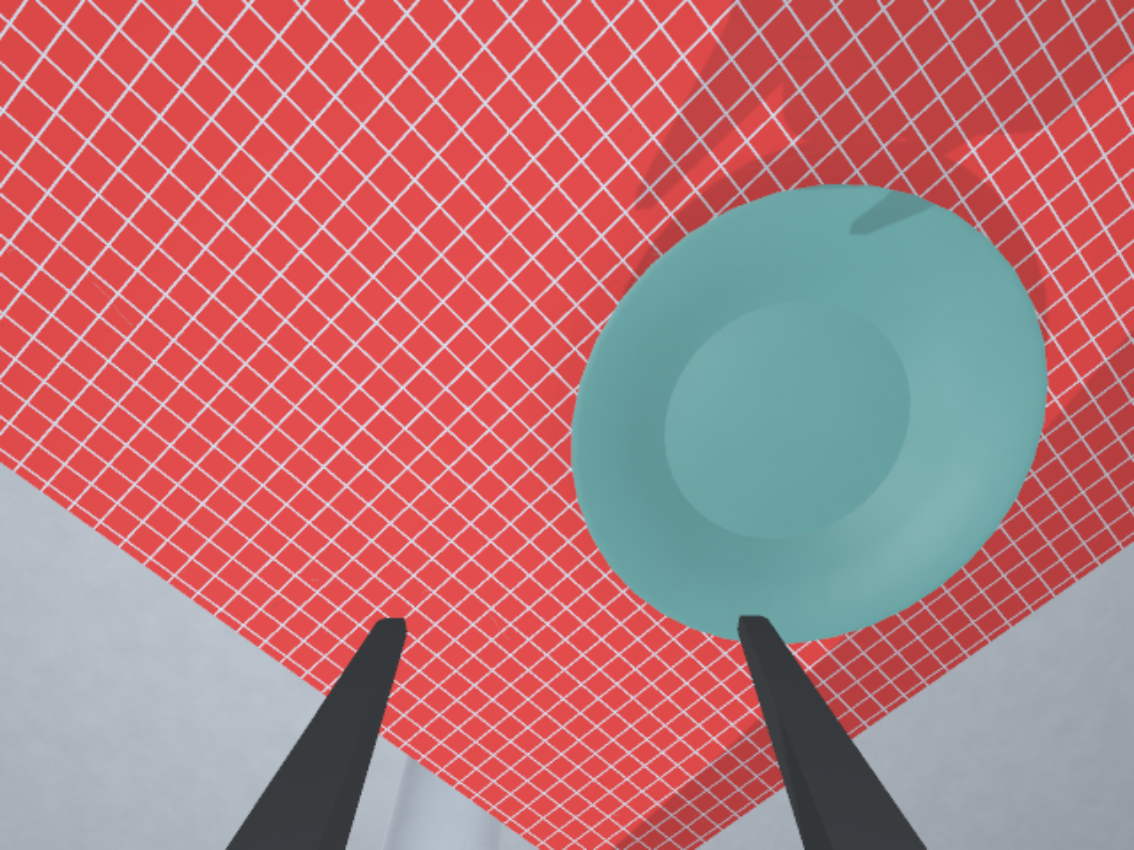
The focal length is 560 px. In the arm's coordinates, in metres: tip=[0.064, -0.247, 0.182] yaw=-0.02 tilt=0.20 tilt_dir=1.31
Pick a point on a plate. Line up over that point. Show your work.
Plate: pixel (808, 413)
Going straight down, the gripper lands at: (556, 437)
Gap right in the image: about 0.097 m
Gap up in the image: about 0.009 m
Image right, in the arm's axes = (cos(yaw), sin(yaw)) = (cos(-0.02), sin(-0.02)) = (1.000, -0.020)
Image up, in the arm's axes = (-sin(yaw), cos(yaw)) = (0.020, 1.000)
Move = gap right * image right + gap up * image up = 0.097 * (1.000, -0.020) + 0.009 * (0.020, 1.000) = (0.097, 0.007) m
New position = tip + move = (0.064, -0.247) + (0.097, 0.007) = (0.161, -0.240) m
Length of the move = sqrt(0.097^2 + 0.007^2) = 0.097 m
Lined up to begin with (within 0.02 m)? 0.097 >= 0.02, so no
